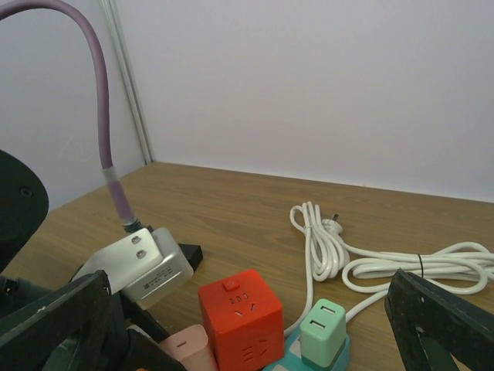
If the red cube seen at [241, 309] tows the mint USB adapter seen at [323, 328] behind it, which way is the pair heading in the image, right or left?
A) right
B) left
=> B
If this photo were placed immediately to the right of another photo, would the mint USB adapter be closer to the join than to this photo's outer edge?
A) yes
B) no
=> B
